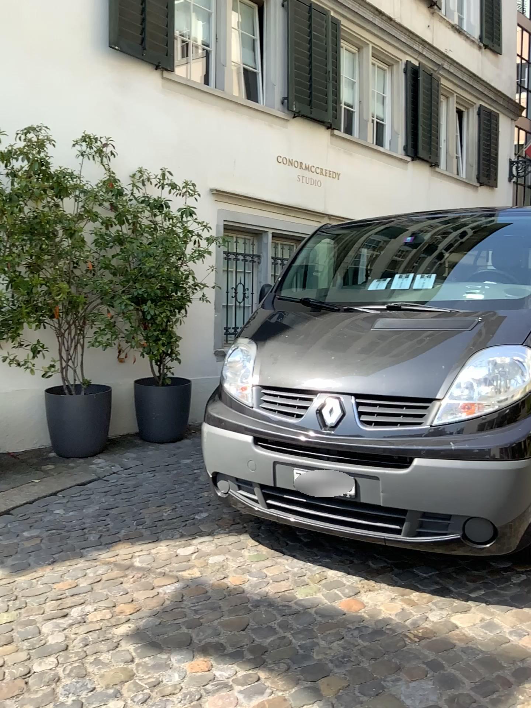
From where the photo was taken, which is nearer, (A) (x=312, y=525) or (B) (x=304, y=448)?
(B) (x=304, y=448)

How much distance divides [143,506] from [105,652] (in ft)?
5.08

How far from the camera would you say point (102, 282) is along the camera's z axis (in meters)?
4.68

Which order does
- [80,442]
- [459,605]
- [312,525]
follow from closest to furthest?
[459,605] → [312,525] → [80,442]

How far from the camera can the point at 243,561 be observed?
9.76 ft

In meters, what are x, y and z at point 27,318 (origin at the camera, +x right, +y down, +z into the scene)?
(-1.77, -0.25, 4.36)

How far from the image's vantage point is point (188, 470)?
4488 mm

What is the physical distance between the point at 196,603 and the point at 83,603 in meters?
0.50

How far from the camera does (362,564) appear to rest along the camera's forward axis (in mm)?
2988

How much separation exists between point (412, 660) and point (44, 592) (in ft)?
5.36

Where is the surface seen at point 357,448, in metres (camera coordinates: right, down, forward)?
(0.40, 0.43, 2.62)

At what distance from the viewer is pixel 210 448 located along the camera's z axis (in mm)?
3311

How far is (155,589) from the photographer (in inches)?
106

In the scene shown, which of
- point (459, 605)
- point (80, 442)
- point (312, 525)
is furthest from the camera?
point (80, 442)

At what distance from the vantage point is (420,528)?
2.99 m

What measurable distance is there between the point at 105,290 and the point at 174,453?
147 centimetres

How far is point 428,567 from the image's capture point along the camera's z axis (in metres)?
2.98

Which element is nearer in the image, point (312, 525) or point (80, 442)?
point (312, 525)

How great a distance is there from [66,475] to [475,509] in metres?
3.02

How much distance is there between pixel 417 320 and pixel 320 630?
152 cm

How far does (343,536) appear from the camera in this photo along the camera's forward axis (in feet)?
10.6

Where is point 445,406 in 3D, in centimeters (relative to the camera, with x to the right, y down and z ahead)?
(78, 24, 256)
